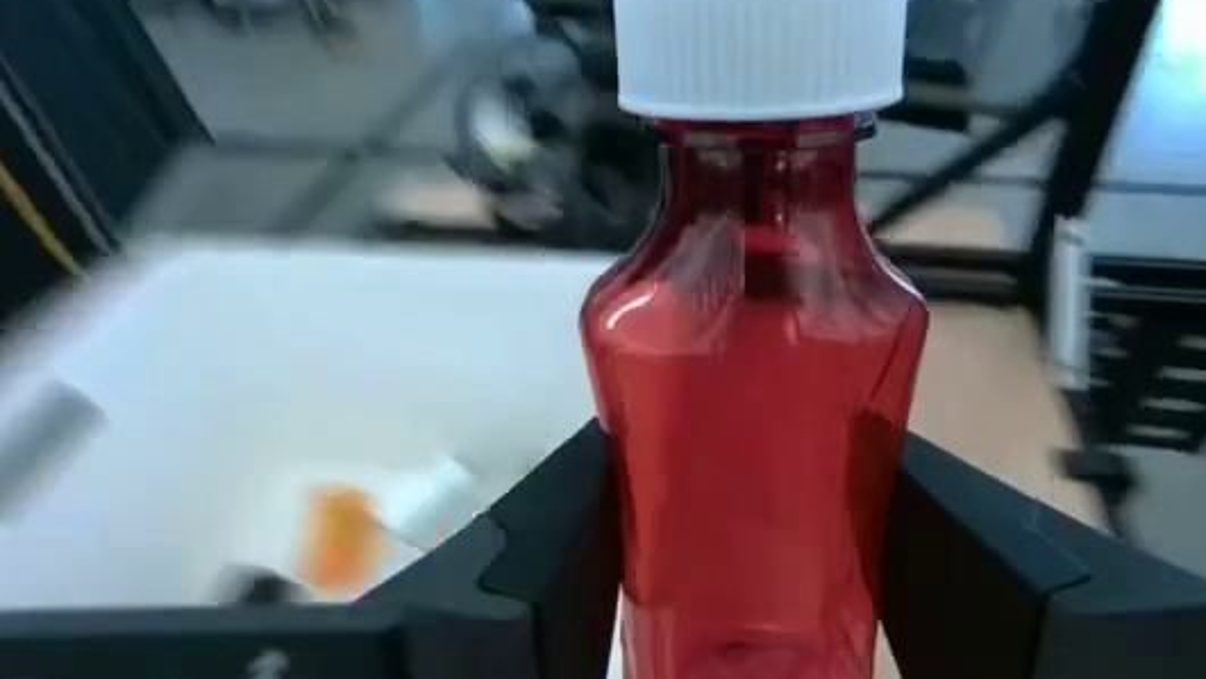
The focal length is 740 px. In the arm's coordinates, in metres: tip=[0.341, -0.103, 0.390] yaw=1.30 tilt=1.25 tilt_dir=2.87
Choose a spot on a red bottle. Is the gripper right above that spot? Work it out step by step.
Red bottle: pixel (757, 348)
Where the gripper would land: (727, 437)
Error right in the picture ≈ 0.000 m
Error up in the picture ≈ -0.015 m (measured in the arm's xy plane; from this camera angle, the point appears above the landing spot)
Picture right, in the arm's axes = (cos(yaw), sin(yaw)) = (cos(1.30), sin(1.30)) = (0.267, 0.964)
Picture up, in the arm's axes = (-sin(yaw), cos(yaw)) = (-0.964, 0.267)
Move = error right × picture right + error up × picture up = 0.000 × (0.267, 0.964) + (-0.015) × (-0.964, 0.267) = (0.014, -0.004) m
Target = tip + move = (0.341, -0.103) + (0.014, -0.004) = (0.355, -0.107) m
Length of the move = √(0.014² + (-0.004)²) = 0.015 m
Lined up (within 0.02 m)? 0.015 < 0.02, so yes
